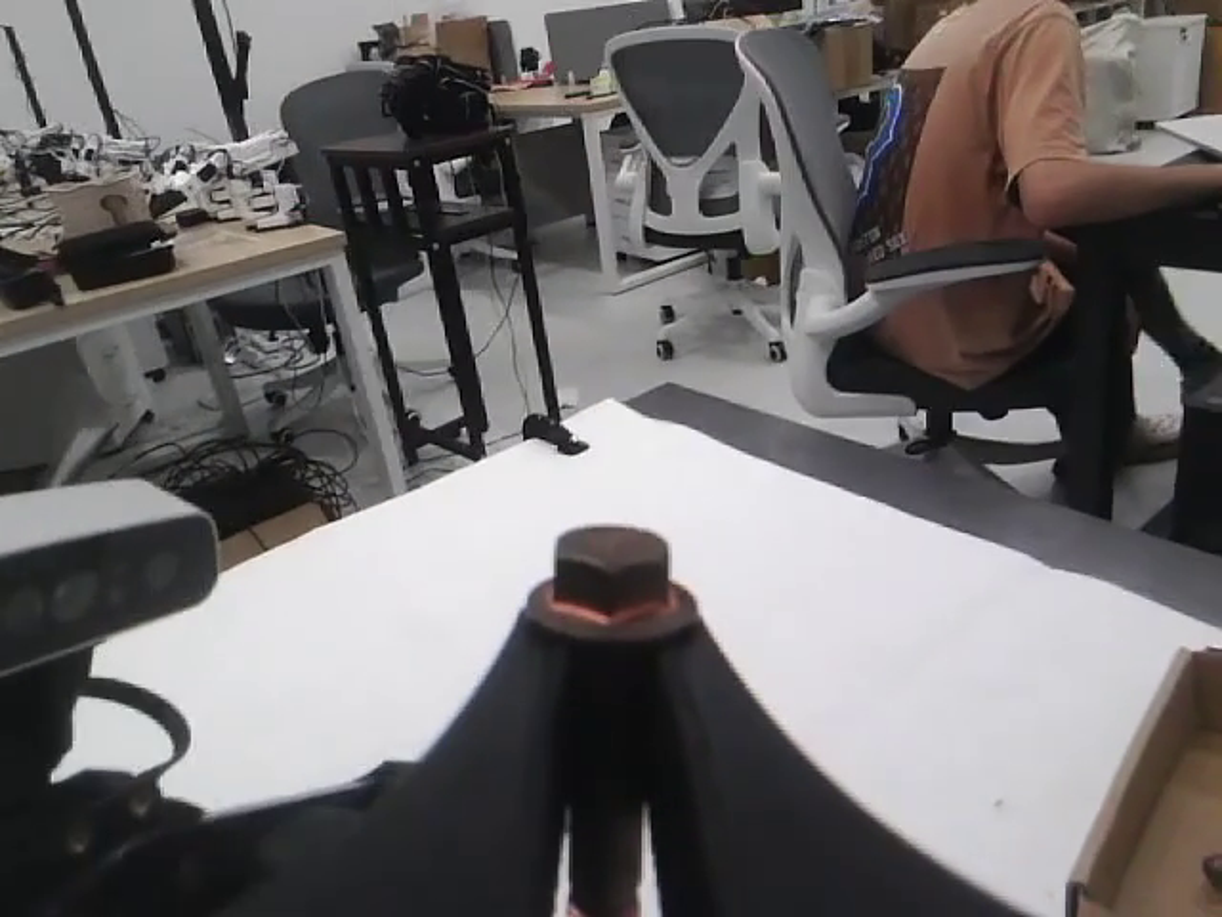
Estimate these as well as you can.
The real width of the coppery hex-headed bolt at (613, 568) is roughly 1.4 cm.
